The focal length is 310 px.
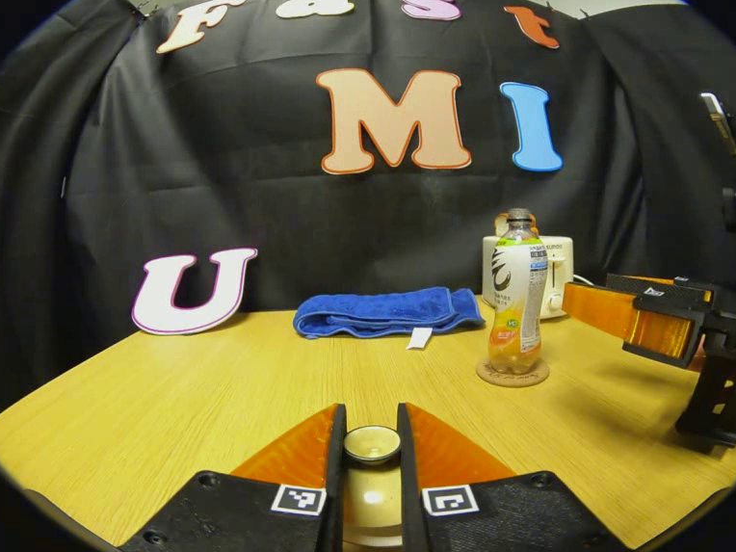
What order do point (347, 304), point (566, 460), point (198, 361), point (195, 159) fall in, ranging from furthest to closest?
point (195, 159), point (347, 304), point (198, 361), point (566, 460)

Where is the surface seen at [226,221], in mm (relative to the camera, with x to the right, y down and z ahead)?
(-392, -171, 779)

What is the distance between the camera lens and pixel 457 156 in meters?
0.723

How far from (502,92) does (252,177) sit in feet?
2.506

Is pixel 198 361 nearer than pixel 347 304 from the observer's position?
Yes

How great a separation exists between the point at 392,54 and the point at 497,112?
1.147 ft

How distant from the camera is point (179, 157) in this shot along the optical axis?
709 millimetres

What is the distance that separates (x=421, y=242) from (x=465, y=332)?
34.4 centimetres

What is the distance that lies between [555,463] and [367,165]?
733 mm

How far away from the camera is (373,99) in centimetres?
65.6

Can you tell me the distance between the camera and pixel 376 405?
304 millimetres

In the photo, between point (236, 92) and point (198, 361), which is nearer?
point (198, 361)

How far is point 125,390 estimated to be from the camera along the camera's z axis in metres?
0.284

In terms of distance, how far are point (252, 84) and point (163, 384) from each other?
2.737 ft

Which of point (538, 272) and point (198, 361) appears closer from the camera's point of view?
point (538, 272)

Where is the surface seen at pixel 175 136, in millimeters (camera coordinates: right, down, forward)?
(-569, -463, 691)

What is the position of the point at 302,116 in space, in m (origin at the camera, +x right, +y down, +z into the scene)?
(-0.169, -0.462, 0.678)

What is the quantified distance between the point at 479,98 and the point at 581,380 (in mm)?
810

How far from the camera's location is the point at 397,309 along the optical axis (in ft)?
1.971

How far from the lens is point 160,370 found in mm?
365

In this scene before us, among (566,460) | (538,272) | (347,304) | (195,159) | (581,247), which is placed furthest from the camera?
(581,247)

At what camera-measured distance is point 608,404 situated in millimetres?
230

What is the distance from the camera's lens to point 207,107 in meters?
0.672
